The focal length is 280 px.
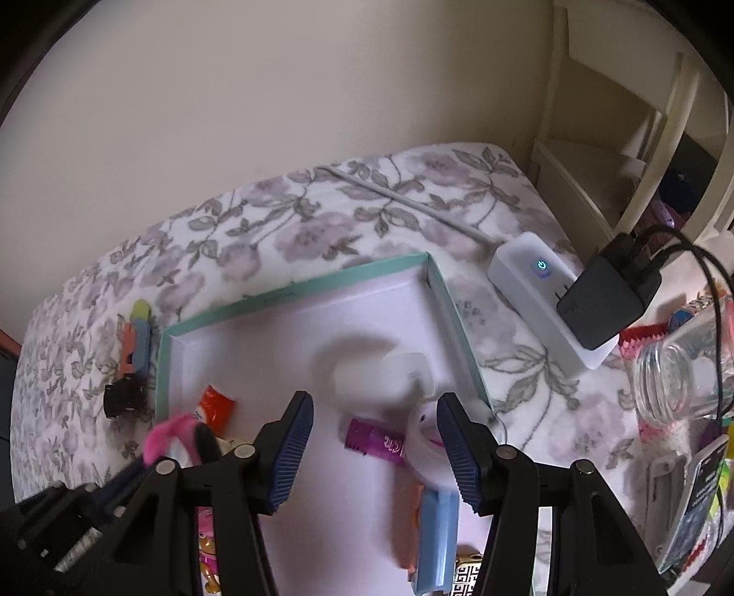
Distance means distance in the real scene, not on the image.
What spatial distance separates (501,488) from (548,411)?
13.3cm

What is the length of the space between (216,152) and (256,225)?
145mm

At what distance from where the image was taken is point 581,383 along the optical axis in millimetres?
166

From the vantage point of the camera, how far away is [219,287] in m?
0.246

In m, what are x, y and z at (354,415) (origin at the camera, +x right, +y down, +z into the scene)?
(-0.011, 0.060, 0.178)

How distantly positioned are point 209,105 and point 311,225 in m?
0.224

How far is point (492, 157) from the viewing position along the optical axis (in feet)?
0.943

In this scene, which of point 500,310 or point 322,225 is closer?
point 500,310

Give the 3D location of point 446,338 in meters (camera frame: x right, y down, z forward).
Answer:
(0.052, 0.011, 0.193)

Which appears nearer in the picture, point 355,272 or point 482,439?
point 482,439

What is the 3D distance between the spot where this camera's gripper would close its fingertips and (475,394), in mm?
72

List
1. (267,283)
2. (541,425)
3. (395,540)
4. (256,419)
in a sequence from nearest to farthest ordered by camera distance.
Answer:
(395,540)
(541,425)
(256,419)
(267,283)

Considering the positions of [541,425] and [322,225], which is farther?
[322,225]

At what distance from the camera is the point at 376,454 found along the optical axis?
15.7cm

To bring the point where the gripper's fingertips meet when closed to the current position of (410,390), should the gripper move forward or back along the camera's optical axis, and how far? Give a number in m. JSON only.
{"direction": "forward", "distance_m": 0.045}

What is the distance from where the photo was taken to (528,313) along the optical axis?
7.32 inches

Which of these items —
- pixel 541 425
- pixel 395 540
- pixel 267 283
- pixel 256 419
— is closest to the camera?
pixel 395 540

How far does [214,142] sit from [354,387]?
350mm

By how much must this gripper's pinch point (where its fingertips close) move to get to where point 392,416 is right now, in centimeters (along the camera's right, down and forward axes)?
(1.2, 2.2, 4.4)

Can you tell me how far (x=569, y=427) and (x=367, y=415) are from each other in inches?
5.73

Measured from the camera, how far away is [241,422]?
0.184 metres

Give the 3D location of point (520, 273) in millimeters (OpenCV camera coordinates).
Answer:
(107, -36, 181)

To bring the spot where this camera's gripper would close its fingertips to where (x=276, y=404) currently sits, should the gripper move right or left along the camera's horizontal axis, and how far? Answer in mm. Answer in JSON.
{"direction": "left", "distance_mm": 69}

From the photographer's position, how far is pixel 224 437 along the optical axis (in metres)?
0.180

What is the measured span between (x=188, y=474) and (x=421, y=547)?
110 millimetres

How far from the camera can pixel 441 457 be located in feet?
0.396

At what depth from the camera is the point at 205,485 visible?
0.063m
